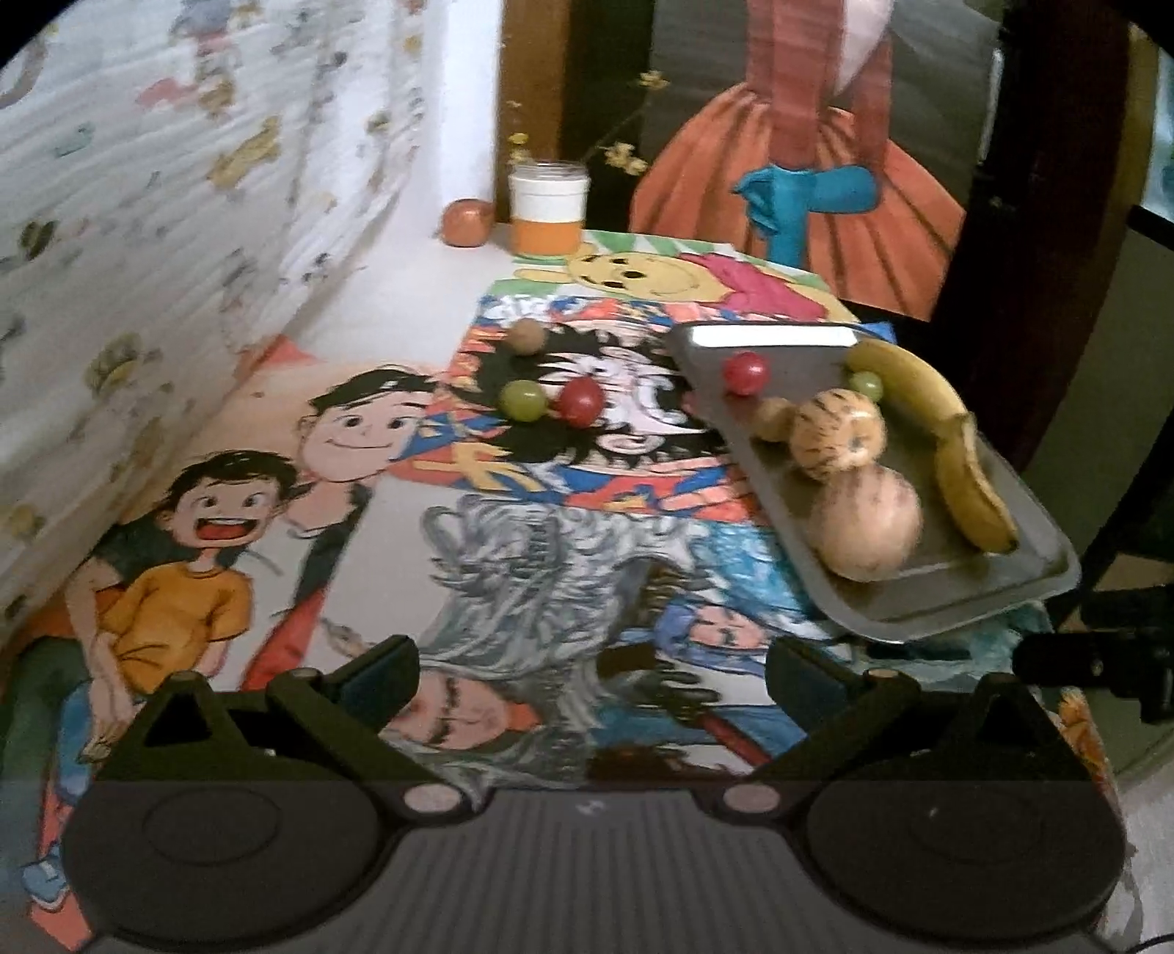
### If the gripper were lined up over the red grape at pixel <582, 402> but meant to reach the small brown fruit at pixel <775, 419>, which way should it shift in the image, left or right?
right

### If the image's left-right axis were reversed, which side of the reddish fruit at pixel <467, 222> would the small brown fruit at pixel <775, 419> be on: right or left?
left

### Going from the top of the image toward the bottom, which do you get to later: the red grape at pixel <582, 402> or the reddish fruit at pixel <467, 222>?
the red grape

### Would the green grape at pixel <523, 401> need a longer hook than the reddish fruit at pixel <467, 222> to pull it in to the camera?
no

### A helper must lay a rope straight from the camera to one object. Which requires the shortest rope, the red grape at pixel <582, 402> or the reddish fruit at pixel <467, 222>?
the red grape

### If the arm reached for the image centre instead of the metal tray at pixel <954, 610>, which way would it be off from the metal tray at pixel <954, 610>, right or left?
left

